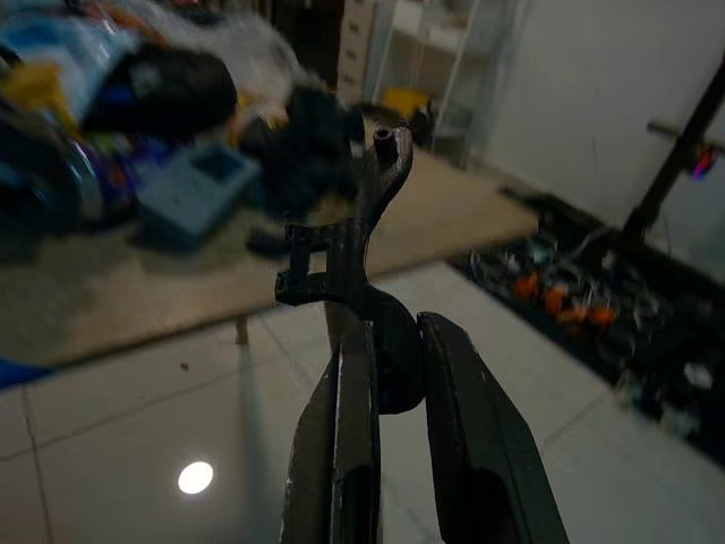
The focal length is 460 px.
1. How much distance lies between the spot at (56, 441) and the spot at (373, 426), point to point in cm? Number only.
110.6
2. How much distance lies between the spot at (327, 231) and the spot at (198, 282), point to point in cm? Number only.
17.9
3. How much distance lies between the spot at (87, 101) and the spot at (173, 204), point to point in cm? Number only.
8.1
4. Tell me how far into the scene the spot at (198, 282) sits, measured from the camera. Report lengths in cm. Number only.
29.4
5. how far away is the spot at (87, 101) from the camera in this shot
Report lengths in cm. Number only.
28.7
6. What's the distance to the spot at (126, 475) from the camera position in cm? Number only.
89.6
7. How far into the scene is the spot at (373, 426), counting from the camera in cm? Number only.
7.3
